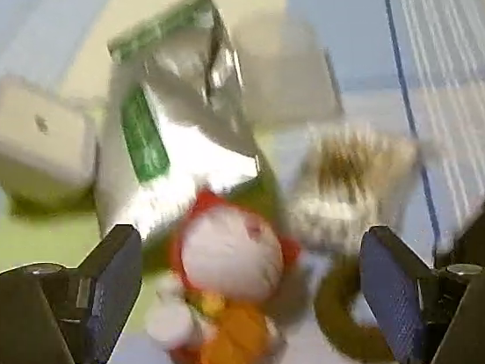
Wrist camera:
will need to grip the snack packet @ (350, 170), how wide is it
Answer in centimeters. 5.0 cm
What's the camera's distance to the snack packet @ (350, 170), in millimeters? 302 mm
